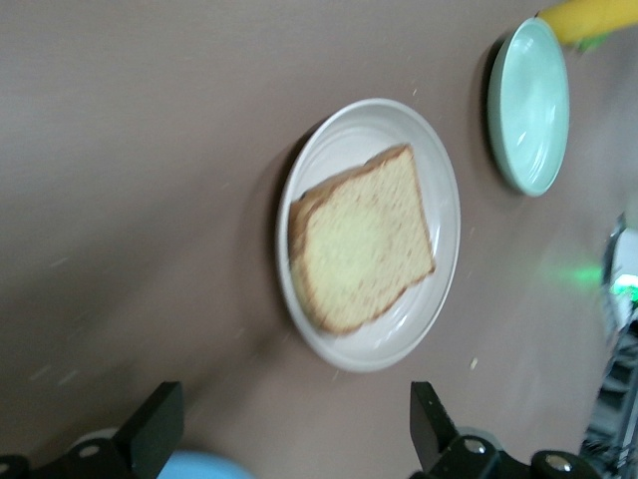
Operator: What's the distance from my viewpoint to the blue plate at pixel (184, 464)?
Robot: 0.210 m
Operator: What's the distance from my viewpoint to the bread slice at pixel (360, 248)?
Robot: 0.274 m
Operator: The bread slice at pixel (360, 248) is the target. How far do I shift sideways and vertically to align?
Robot: 0.037 m right, 0.049 m up
Operator: Which way must you shift to be aligned with the blue plate at pixel (184, 464): left or right?
Robot: left
Operator: Where does the blue plate at pixel (184, 464) lie vertically with respect to the gripper's line of approach, according to the wrist camera?
Robot: 0.063 m down
